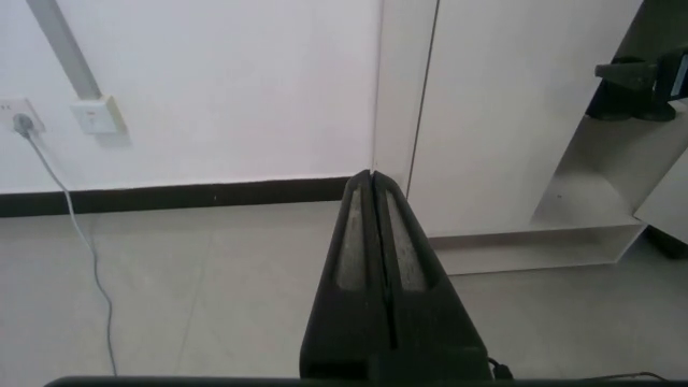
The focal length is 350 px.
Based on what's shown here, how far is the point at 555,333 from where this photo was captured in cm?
61.5

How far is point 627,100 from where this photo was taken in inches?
20.15

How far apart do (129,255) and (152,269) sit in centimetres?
6.4

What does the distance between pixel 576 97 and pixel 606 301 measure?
0.457 metres

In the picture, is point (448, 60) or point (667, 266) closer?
point (448, 60)

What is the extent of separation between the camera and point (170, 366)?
559 mm

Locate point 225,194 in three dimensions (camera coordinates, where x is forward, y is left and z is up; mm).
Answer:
(764, 254, 6)

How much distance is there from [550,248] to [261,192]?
0.637 metres

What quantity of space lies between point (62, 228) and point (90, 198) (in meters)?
0.092

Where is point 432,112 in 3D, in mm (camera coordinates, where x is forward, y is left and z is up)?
(423, -112, 103)

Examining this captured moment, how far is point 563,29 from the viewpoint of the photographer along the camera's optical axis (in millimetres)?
378

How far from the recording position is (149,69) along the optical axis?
1.951ft

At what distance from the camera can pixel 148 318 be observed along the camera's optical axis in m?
0.614

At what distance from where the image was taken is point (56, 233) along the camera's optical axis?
0.731 meters

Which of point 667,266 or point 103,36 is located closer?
point 103,36

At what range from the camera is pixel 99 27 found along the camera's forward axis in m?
0.547

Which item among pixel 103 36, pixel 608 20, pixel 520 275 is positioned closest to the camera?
pixel 608 20

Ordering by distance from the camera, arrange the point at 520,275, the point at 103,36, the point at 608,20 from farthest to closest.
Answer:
the point at 520,275 > the point at 103,36 > the point at 608,20

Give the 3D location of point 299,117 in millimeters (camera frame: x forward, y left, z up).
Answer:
(680, 81, 154)

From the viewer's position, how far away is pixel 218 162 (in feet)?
2.378

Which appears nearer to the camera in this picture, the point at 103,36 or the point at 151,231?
the point at 103,36

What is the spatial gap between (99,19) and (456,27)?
54.2 centimetres

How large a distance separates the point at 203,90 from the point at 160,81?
7.3 cm
